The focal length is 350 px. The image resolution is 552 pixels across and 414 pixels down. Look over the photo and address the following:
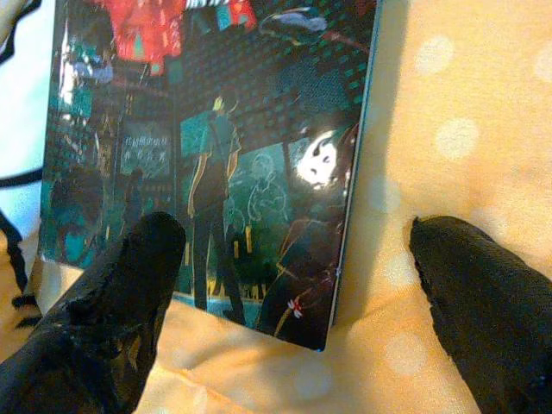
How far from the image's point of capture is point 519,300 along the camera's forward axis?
0.063 m

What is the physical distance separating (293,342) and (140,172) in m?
0.088

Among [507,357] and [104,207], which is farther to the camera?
[104,207]

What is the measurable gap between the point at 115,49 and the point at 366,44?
0.106 metres

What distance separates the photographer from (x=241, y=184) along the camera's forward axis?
11.3 centimetres

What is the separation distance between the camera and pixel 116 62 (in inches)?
5.66

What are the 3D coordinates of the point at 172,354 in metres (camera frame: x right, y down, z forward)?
(-0.041, 0.059, 0.138)

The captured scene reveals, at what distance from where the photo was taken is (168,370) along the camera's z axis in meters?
0.140

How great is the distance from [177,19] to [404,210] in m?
0.106

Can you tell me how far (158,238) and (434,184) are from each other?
0.078m

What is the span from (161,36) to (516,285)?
0.136 metres

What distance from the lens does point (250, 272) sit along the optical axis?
0.375ft

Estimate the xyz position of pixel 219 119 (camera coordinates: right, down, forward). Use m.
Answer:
(-0.019, -0.029, 0.119)

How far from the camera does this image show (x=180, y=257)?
0.101m

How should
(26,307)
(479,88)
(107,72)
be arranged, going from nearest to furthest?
(479,88) → (107,72) → (26,307)

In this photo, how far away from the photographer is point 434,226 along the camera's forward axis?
8.8cm

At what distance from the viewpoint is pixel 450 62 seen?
0.097 metres

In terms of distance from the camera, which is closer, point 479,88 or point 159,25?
point 479,88

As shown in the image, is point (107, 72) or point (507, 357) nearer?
point (507, 357)

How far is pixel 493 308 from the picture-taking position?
67mm

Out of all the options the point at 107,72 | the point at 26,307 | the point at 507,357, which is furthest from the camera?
the point at 26,307

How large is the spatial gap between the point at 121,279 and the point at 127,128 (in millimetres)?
92

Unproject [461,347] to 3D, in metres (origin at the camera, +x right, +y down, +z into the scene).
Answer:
(0.042, 0.032, 0.079)
